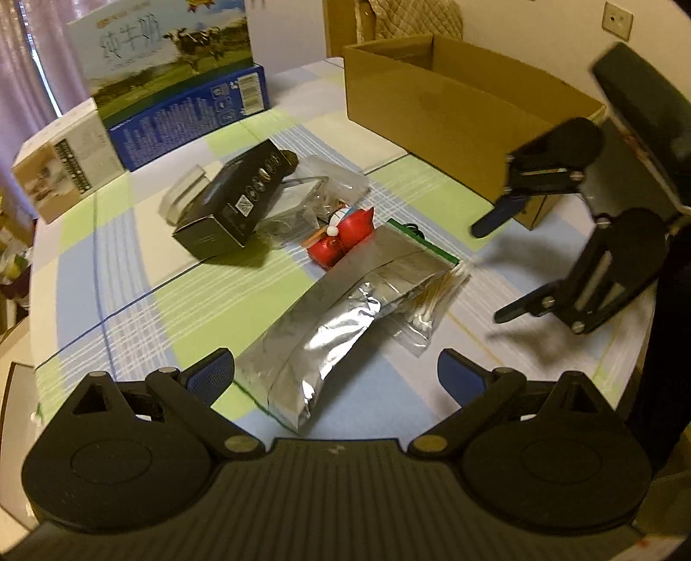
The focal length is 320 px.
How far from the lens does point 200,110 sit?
0.453 metres

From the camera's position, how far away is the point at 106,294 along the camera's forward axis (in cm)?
30.4

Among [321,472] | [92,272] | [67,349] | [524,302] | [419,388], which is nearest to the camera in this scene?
[321,472]

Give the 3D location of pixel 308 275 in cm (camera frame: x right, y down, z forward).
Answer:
(-2.8, 0.2, 30.8)

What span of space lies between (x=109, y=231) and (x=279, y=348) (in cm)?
33.1

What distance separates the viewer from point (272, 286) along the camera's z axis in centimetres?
30.2

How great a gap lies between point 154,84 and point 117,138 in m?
0.103

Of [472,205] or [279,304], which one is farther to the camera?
[472,205]

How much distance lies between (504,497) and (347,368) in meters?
0.212

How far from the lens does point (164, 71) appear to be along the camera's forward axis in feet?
1.221

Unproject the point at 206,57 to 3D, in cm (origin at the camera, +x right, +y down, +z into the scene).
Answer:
(-20.7, -34.3, 39.8)

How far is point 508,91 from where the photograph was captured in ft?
1.354

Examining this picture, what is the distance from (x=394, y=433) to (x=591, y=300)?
0.544 feet

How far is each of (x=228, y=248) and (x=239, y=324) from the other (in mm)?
72

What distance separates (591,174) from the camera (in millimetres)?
162

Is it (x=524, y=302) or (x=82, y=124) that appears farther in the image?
(x=82, y=124)

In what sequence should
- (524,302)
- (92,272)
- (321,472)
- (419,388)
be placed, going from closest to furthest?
(321,472), (524,302), (419,388), (92,272)

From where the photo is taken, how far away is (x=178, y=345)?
26.8 cm

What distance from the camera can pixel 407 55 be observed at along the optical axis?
45.0 cm

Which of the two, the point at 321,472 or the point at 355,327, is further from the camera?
the point at 355,327

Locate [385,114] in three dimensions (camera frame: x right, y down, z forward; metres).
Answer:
(0.067, -0.224, 0.411)

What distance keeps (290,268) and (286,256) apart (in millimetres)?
16

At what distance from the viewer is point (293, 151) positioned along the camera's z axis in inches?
17.22
